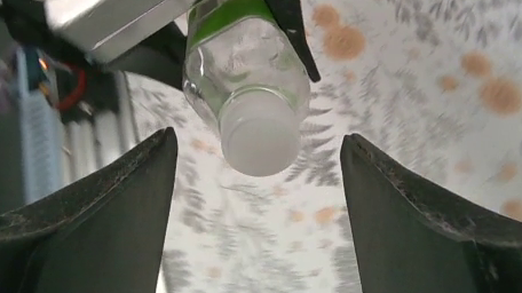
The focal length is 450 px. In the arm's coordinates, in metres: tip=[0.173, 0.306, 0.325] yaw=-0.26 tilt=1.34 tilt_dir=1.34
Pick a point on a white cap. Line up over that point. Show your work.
White cap: at (261, 137)
Spot straight below the gripper: (270, 172)
Error right in the picture ~ -0.002 m
Error up in the picture ~ 0.012 m
Picture right, in the arm's axes = (cos(yaw), sin(yaw)) = (cos(-0.26), sin(-0.26)) = (0.966, -0.257)
Picture up, in the arm's axes = (-sin(yaw), cos(yaw)) = (0.257, 0.966)
Move = error right * picture right + error up * picture up = -0.002 * (0.966, -0.257) + 0.012 * (0.257, 0.966) = (0.001, 0.012) m
Target = tip + move = (0.173, 0.306) + (0.001, 0.012) = (0.174, 0.318) m
Length of the move = sqrt(0.001**2 + 0.012**2) = 0.012 m
Lined up already (within 0.02 m)? 0.012 < 0.02, so yes
